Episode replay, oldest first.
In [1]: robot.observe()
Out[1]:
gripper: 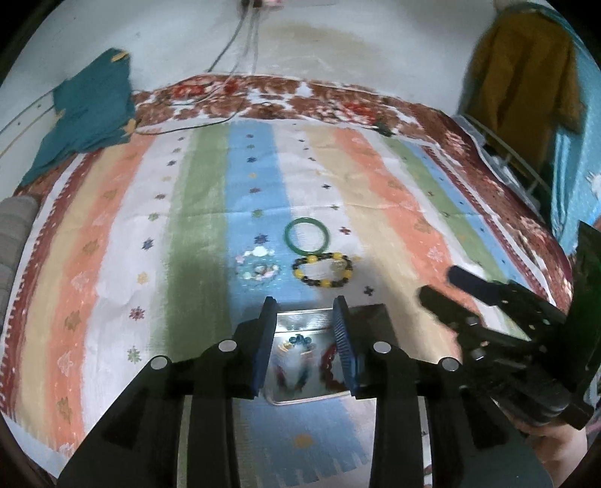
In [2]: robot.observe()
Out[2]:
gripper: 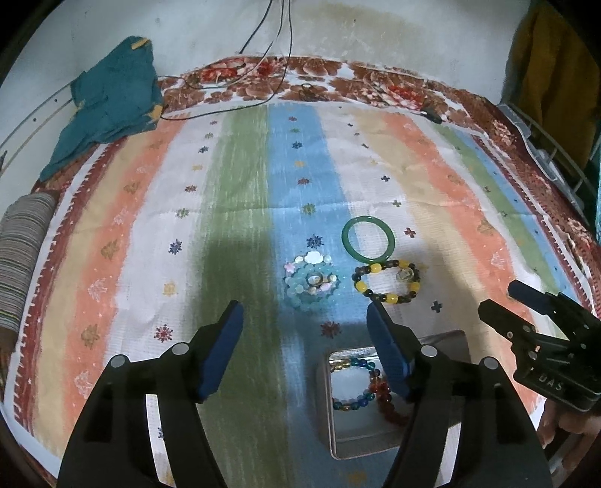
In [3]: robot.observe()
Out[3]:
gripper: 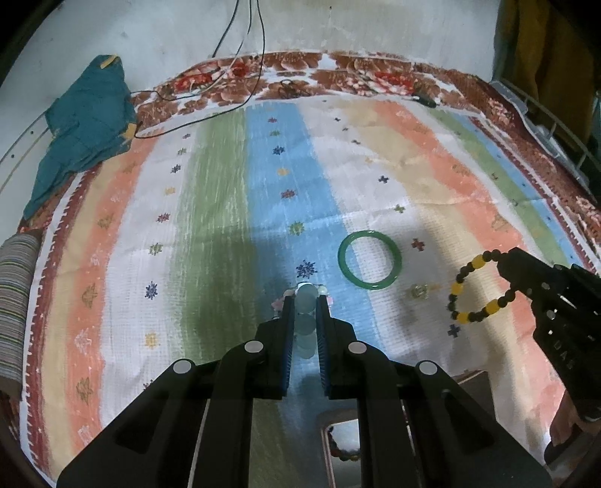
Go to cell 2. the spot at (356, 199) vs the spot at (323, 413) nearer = spot at (323, 413)
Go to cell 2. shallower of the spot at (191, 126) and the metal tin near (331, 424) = metal tin near (331, 424)
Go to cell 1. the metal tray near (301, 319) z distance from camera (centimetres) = 24.6
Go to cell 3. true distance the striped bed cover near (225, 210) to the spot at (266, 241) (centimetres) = 8.1
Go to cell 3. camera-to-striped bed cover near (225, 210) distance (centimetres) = 29.9
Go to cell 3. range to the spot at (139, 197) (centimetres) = 31.6
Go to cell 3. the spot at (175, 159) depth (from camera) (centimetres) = 36.8
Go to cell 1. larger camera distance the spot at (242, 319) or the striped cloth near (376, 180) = striped cloth near (376, 180)
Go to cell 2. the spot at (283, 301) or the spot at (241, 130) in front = spot at (283, 301)
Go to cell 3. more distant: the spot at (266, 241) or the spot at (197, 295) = spot at (266, 241)
